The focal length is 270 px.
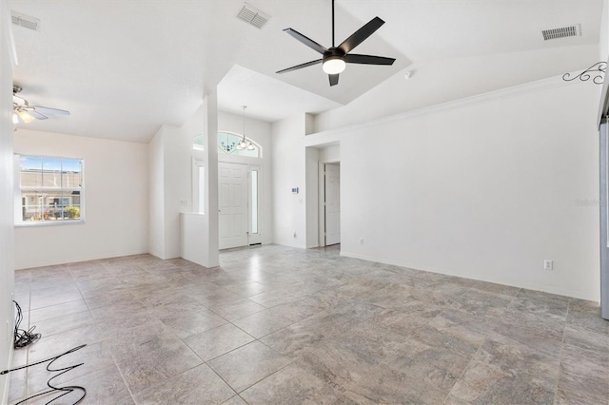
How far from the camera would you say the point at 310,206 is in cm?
711

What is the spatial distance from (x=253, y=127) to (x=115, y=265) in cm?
458

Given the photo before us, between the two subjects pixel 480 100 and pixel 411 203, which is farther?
pixel 411 203

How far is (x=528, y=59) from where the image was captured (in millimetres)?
4074

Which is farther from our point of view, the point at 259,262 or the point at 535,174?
the point at 259,262

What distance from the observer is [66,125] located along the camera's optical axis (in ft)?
17.0

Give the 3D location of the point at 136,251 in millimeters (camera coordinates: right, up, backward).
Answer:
(-3948, -1152, -6410)

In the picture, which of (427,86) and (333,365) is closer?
(333,365)

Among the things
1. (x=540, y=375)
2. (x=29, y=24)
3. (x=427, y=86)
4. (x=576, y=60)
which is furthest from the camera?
(x=427, y=86)

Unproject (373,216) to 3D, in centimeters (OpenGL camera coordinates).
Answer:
(142, -28, -560)

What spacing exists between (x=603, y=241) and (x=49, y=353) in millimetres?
5545

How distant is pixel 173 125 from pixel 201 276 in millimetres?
3390

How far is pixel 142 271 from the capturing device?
16.2ft

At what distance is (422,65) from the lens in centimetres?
516

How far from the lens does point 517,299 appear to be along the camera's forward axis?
136 inches

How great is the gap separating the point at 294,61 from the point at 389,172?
2670mm

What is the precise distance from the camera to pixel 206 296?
3674 mm

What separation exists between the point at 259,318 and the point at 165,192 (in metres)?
4.11

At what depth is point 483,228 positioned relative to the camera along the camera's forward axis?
4230 mm

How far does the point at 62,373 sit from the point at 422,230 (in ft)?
16.2

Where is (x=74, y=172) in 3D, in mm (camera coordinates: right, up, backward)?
(-4822, 629, -5723)

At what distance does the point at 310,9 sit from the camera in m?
3.63

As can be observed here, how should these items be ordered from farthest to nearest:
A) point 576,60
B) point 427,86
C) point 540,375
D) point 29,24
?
point 427,86, point 576,60, point 29,24, point 540,375
